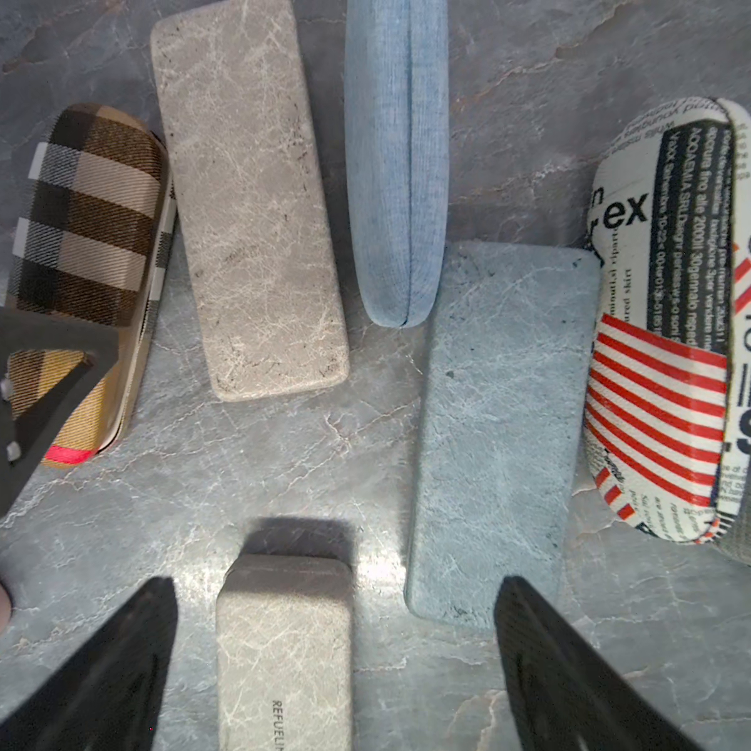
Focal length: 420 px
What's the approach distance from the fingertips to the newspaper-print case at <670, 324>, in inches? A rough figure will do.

3 in

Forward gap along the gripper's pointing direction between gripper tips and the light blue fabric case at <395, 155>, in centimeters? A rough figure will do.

11 cm

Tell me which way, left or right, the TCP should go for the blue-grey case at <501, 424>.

right

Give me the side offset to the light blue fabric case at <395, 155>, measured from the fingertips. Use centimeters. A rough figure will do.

right 2 cm

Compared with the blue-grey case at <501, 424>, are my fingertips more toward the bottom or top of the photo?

bottom

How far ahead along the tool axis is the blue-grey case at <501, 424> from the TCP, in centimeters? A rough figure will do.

9 cm

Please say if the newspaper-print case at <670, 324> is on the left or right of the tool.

right

